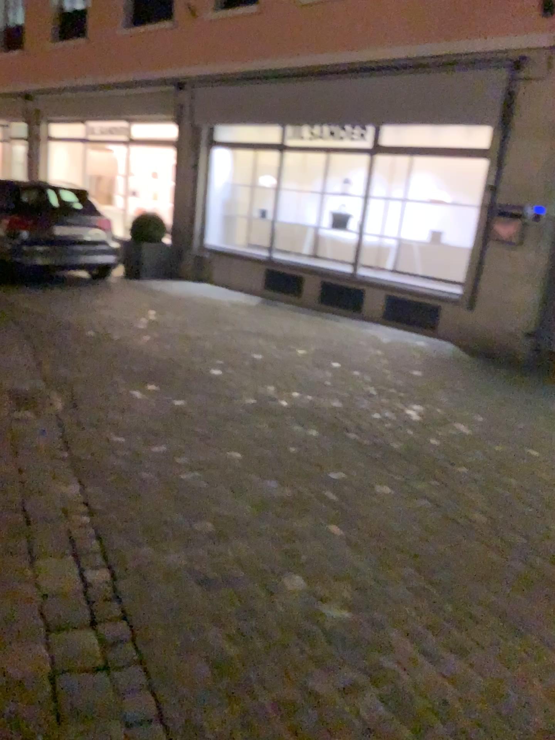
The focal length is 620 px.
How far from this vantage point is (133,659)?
189 cm

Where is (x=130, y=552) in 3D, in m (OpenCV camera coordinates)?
(-0.58, 0.75, 2.44)

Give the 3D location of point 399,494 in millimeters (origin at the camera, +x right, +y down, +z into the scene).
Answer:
(626, 677, 3166)

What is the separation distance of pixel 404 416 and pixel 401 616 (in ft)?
7.62

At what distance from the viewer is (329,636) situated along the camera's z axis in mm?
2055

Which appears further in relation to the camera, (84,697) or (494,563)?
(494,563)

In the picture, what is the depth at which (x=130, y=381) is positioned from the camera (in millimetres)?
4641

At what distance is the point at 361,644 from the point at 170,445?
6.00 feet

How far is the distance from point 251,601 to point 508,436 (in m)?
2.58

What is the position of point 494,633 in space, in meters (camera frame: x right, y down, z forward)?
(0.75, 0.93, 2.12)

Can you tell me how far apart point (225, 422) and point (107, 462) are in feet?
3.10

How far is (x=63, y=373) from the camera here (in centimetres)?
470

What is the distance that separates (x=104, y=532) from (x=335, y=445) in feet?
5.30

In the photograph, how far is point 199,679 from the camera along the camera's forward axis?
1.84 metres

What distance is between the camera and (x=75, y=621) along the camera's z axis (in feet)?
6.64

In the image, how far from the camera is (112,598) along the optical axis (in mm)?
2156

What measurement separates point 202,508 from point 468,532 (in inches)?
47.9

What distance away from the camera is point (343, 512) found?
2932mm

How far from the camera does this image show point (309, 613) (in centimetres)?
217
